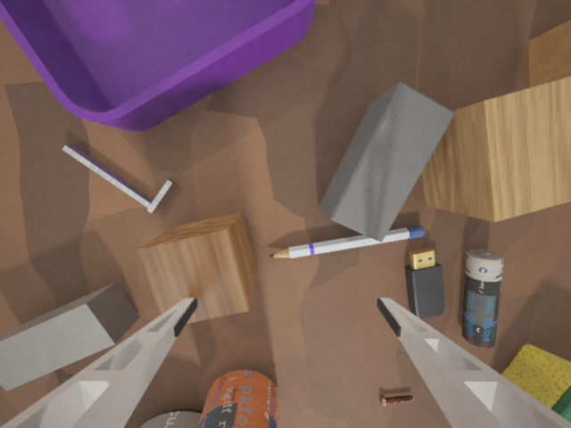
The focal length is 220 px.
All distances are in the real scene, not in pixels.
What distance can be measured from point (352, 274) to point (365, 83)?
122mm

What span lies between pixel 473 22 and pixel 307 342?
22.8 centimetres

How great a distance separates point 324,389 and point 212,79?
227 millimetres

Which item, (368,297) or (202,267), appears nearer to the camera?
(202,267)

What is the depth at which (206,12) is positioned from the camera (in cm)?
11.7

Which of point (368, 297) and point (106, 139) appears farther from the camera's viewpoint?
point (368, 297)

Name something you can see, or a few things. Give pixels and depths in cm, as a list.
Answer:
- block (384, 160): 10.5 cm
- battery (482, 297): 14.4 cm
- plug (425, 283): 14.7 cm
- hex key (121, 183): 13.1 cm
- pencil (349, 242): 14.2 cm
- cube (202, 267): 10.4 cm

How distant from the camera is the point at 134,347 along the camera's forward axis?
0.248 ft

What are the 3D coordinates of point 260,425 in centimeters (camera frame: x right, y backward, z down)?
(-1.5, -13.1, 12.6)

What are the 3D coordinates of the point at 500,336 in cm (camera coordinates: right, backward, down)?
(16.6, -17.0, 9.5)

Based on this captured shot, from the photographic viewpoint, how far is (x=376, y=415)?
18.1cm

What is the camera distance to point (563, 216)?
152mm

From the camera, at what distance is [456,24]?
0.13 meters

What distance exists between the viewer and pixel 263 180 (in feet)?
0.46

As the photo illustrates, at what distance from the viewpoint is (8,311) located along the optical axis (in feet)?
0.49

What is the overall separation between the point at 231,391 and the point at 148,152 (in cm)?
16.3

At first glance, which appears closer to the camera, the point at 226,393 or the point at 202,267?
the point at 202,267

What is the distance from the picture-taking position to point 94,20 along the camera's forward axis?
0.12 meters
